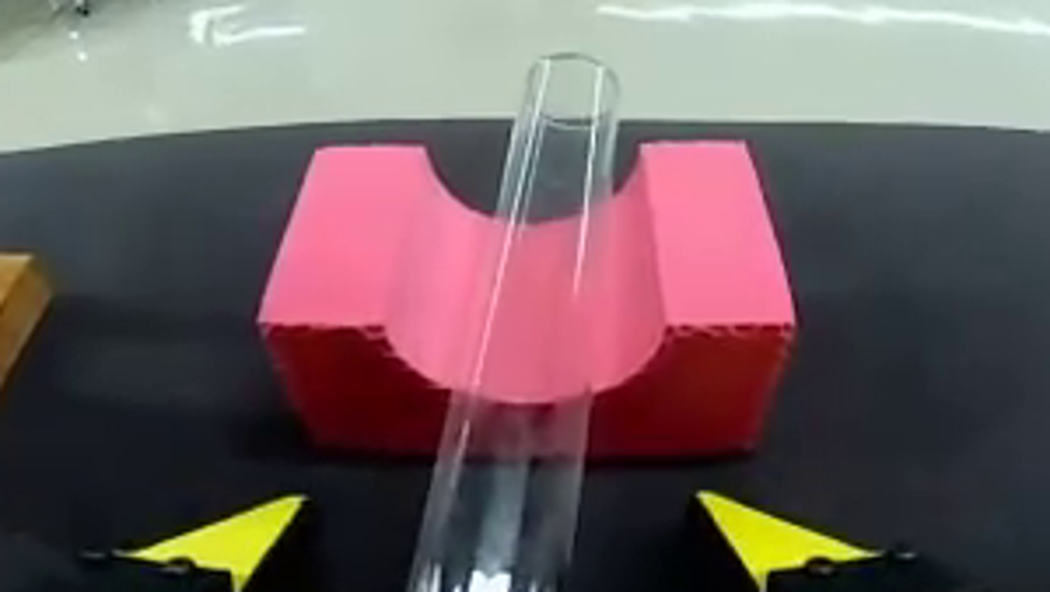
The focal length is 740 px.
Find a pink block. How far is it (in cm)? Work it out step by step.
Pixel: (680, 352)
Endpoints: (264, 301), (789, 301)
Size in the image = 789 - 264 = 525 px
Physical size ≈ 7.9 cm
Distance from the camera = focal length * physical size / size in the image = 740 * 7.9 / 525 = 11.1 cm
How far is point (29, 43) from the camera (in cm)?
238.0
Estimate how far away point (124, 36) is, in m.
2.292
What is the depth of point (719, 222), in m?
0.116
